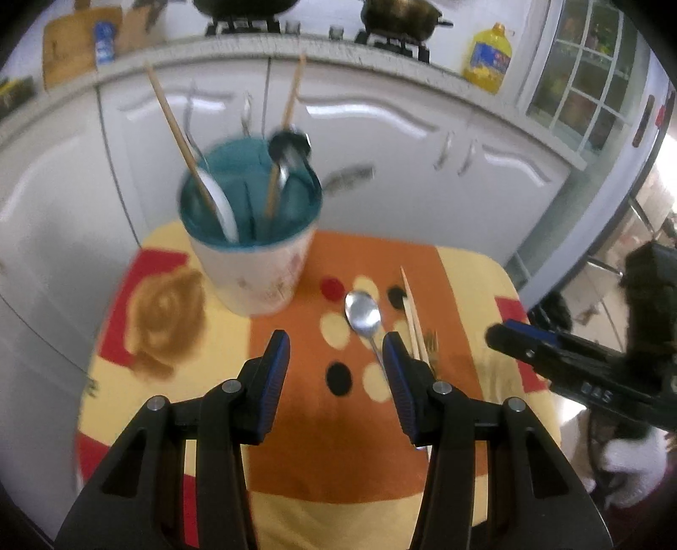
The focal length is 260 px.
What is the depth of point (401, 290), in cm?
32.2
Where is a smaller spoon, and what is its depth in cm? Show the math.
Pixel: (363, 314)
Endpoints: (355, 290), (379, 363)
Apparent span = √((379 − 355)² + (363 − 290)²) = 77 px
True span ≈ 8.1 cm
Depth = focal length × true span ÷ apparent span = 260 × 8.1 ÷ 77 = 27.4 cm
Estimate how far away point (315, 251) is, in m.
0.336
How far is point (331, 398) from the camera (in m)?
0.222
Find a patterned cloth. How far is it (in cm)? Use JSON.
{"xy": [337, 476], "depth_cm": 17.5}
